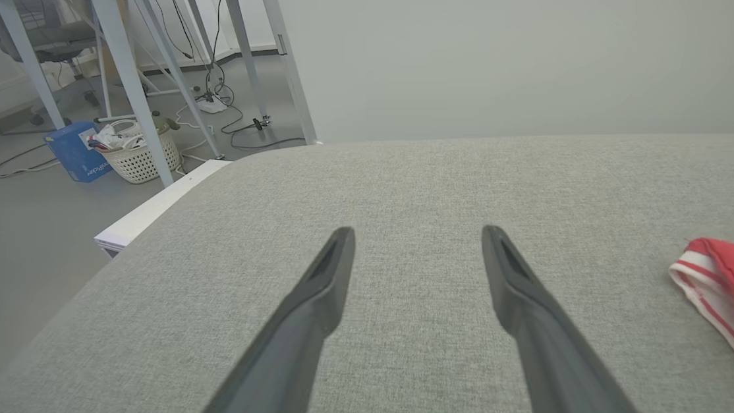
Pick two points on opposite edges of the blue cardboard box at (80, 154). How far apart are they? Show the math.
Real size ≈ 22.8 cm
Edge pixels: (66, 125), (93, 181)
Apparent size = √((93 − 66)² + (181 − 125)²) = 62 px
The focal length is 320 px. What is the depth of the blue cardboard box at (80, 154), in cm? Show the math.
Depth = focal length × real size / apparent size = 320 × 22.8 / 62 = 117.7 cm
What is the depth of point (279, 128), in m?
1.463
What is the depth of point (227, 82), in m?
2.219
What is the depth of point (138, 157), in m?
1.138
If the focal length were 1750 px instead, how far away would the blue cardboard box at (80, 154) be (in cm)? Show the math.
Depth = focal length × real size / apparent size = 1750 × 22.8 / 62 = 643.5 cm
